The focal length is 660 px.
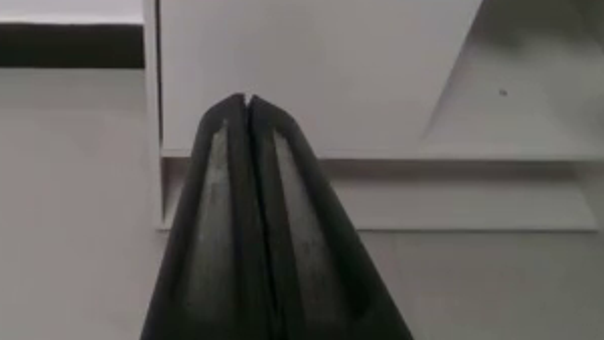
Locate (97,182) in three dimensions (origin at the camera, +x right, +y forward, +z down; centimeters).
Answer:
(-21.6, 66.3, 1.3)

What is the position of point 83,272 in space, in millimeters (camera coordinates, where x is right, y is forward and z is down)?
(-211, 606, 99)

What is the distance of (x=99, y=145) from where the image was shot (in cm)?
68.8

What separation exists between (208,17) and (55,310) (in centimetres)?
32.3

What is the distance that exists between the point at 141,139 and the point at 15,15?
0.655ft

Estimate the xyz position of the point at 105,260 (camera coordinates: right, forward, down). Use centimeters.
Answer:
(-19.2, 61.8, 8.8)

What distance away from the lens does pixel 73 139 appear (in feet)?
2.253

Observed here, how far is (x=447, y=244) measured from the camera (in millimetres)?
704

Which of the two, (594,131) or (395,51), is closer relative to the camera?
(395,51)

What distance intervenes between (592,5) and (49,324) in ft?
2.044

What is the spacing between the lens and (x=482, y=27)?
2.293 ft

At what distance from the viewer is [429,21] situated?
46.9cm

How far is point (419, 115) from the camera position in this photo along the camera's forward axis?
1.802ft

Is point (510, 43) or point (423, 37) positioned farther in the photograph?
point (510, 43)

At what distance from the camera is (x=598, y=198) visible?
727mm

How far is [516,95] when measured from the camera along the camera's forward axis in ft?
2.140

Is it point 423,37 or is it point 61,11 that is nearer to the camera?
point 423,37

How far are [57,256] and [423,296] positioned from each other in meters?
0.356

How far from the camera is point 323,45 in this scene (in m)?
0.470

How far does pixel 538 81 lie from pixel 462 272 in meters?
0.199

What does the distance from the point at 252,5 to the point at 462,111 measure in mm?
270
